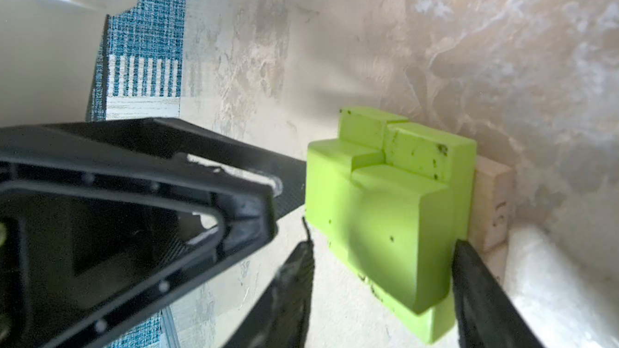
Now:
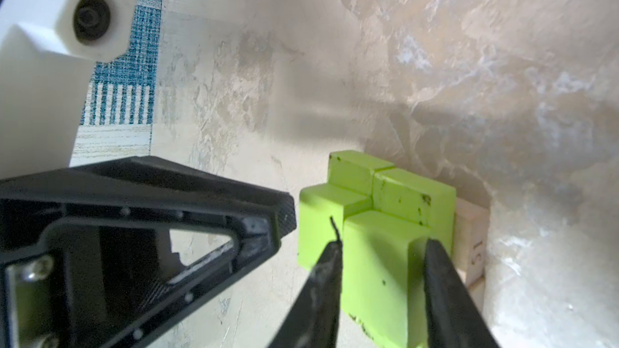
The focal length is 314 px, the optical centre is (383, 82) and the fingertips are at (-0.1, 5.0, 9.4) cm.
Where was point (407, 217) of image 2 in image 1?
[420, 171]
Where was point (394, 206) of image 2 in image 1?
[406, 159]
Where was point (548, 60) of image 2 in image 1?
out of view
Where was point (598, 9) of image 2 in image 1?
out of view
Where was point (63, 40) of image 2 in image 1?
out of view
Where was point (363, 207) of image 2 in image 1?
[373, 160]
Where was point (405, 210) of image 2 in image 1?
[418, 162]
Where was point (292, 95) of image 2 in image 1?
[307, 57]
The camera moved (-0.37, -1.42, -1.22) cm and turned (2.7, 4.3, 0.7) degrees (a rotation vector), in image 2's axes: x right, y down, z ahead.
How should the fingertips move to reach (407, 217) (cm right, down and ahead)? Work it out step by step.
In image 1: (420, 171)
Lens distortion: small, but non-square pixels can throw off triangulation
Estimated depth ≈ 11.2 cm
Right of the camera ≈ 0.9 cm
Down from the camera ≈ 4.5 cm
Offset = (right, down, depth) - fingertips = (0.9, 4.5, 11.2) - (-0.1, 5.0, 9.4) = (1.0, -0.5, 1.8) cm
Between the fingers? no
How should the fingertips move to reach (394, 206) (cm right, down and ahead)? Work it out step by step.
In image 1: (406, 159)
Lens distortion: small, but non-square pixels can throw off triangulation
Estimated depth ≈ 11.6 cm
Right of the camera ≈ 0.4 cm
Down from the camera ≈ 4.3 cm
Offset = (right, down, depth) - fingertips = (0.4, 4.3, 11.6) - (-0.1, 5.0, 9.4) = (0.5, -0.7, 2.2) cm
Between the fingers? no
